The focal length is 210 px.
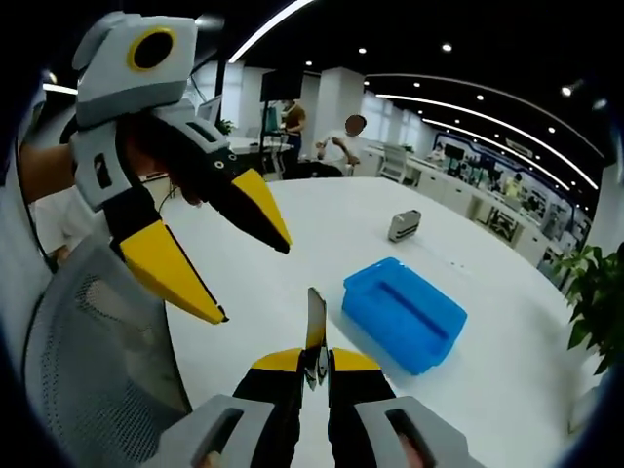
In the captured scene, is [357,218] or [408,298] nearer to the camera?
[408,298]

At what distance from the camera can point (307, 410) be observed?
166mm

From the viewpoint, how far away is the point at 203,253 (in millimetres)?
360

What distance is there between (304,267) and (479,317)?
363 millimetres

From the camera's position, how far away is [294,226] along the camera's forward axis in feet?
1.607

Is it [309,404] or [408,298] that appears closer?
[309,404]

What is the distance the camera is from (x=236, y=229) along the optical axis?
44.4 cm

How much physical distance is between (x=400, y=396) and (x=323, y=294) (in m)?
0.190

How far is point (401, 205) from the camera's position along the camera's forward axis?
0.746 meters

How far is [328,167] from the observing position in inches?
80.57

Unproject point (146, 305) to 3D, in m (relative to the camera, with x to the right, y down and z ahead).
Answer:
(-0.263, 0.089, 0.234)

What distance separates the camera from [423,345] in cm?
24.4

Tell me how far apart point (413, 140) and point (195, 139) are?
708.6cm

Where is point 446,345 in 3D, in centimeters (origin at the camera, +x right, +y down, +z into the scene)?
(16.1, 11.9, 19.5)

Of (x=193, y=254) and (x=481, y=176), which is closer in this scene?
(x=193, y=254)

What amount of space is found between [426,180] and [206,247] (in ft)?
8.902

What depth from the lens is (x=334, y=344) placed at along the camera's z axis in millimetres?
244

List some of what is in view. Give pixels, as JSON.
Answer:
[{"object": "tweezers", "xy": [317, 323]}]
